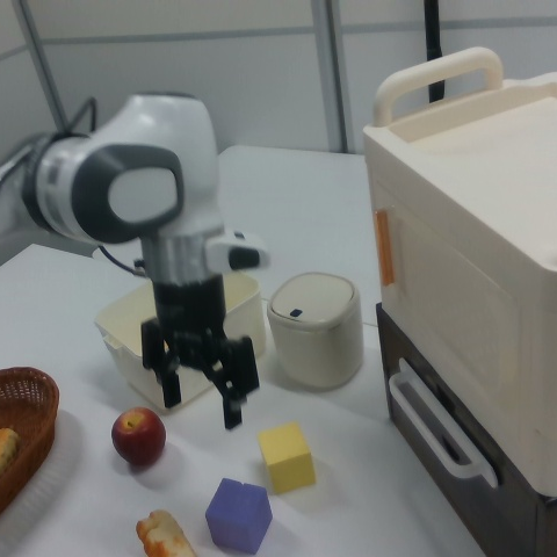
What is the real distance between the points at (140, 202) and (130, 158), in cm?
3.9
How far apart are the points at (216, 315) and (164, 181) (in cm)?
16.2
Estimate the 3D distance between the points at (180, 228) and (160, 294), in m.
0.08
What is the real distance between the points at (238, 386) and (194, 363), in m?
0.06
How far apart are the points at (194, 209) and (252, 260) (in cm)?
7.9
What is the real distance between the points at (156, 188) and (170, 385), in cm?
27.0
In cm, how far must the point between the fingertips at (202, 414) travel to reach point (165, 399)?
4.9
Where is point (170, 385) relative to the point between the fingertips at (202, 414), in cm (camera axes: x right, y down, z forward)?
-3.7, -3.0, 1.7
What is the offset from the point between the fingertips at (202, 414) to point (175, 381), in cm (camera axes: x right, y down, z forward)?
-3.1, -3.4, 2.3
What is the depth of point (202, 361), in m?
0.73
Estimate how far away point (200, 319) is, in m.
0.71
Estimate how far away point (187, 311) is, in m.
0.71
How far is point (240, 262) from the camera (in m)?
0.70
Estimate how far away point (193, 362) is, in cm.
75.2
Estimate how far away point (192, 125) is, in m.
0.66
